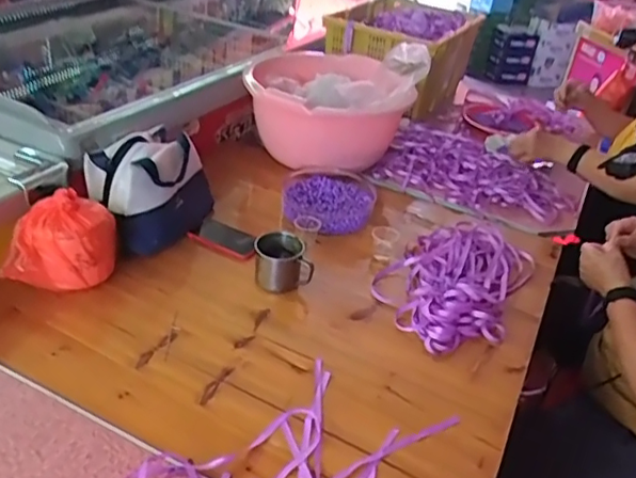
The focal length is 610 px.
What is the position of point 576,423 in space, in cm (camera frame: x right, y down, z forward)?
(43.3, 30.8, 101.5)

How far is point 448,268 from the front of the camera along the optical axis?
1.11 meters

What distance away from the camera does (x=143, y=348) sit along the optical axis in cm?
90.6

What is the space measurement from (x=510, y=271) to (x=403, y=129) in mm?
698

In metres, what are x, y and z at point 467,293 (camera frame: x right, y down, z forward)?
(0.248, 0.091, 1.002)

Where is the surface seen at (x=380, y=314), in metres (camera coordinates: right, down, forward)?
(0.105, 0.127, 1.023)

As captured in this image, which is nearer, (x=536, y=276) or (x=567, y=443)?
(x=567, y=443)

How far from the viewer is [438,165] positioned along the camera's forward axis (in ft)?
4.87

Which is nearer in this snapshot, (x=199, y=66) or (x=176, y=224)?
(x=176, y=224)

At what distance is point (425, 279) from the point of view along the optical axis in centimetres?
106.9

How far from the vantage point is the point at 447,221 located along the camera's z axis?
132.4cm

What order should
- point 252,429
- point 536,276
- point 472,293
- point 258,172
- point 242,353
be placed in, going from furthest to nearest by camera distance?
point 258,172 > point 536,276 > point 472,293 > point 242,353 > point 252,429

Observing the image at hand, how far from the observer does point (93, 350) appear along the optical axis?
880 mm

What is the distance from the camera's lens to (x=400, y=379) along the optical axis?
893 millimetres

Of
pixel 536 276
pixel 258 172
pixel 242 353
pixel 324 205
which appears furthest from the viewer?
pixel 258 172

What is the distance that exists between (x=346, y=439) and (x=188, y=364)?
0.26 meters

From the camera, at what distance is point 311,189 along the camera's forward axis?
1.31 metres

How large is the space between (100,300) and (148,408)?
238 mm

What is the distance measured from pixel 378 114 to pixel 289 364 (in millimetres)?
647

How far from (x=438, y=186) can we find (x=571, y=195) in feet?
1.02

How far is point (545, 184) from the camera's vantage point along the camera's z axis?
142.7 cm

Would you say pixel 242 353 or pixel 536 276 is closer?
pixel 242 353

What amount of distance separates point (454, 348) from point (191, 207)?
1.855ft
